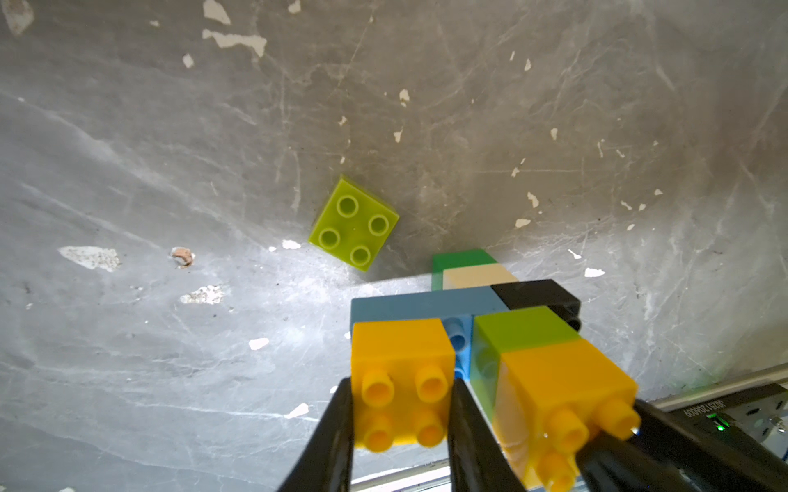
I can touch the bare yellow brick seen at (x=400, y=349) with my fingertips by moving 0.1 centimeters right, 2.1 centimeters up and 0.0 centimeters forward.
I need to move sideways to line up with the loose lime lego seen at (x=354, y=224), and the move is 1.9 centimeters left.
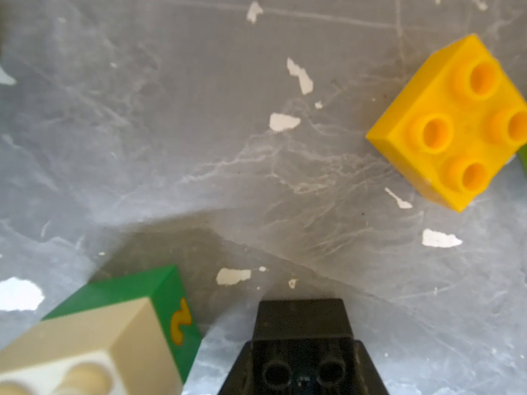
I can touch the black brick seen at (x=301, y=319) with my fingertips by moving 0.0 centimeters right, 1.7 centimeters up and 0.1 centimeters back.
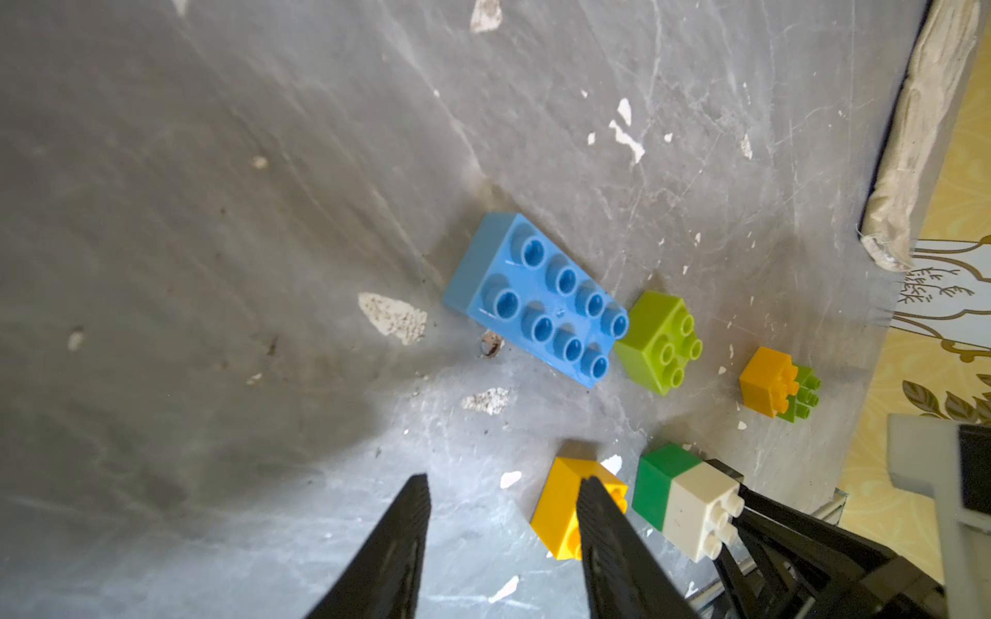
I can touch the lime brick seen at (x=662, y=340) with my fingertips by moving 7.0 centimeters right, 0.8 centimeters up and 6.2 centimeters forward.
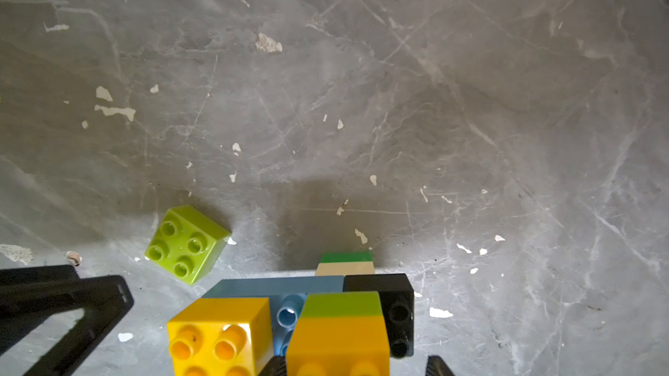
I can touch the lime-and-yellow prong seen at (x=340, y=350) with my fingertips by moving 0.4 centimeters left, 1.9 centimeters up and 0.8 centimeters back.
